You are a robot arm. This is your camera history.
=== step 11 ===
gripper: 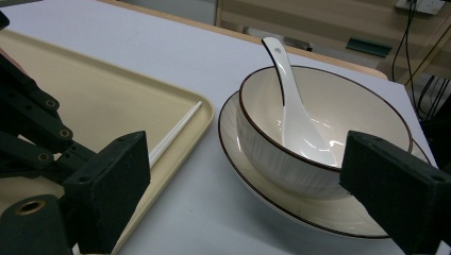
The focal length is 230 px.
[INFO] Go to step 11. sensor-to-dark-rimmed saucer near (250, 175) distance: 16.7 cm.
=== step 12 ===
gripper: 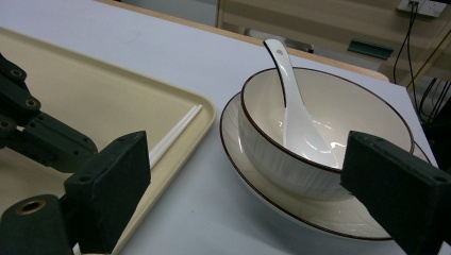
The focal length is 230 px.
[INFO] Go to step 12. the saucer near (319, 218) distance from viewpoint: 14.1 cm.
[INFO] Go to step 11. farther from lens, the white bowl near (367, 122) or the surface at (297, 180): The white bowl near (367, 122).
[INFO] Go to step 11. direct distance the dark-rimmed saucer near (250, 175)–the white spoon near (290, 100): 6.9 cm.
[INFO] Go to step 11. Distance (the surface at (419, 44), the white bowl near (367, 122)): 128.6 cm.
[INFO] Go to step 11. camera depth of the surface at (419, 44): 109.1 cm.
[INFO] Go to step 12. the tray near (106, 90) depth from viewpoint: 25.8 cm.
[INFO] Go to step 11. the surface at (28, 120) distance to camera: 13.6 cm.
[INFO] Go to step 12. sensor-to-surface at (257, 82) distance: 18.4 cm.
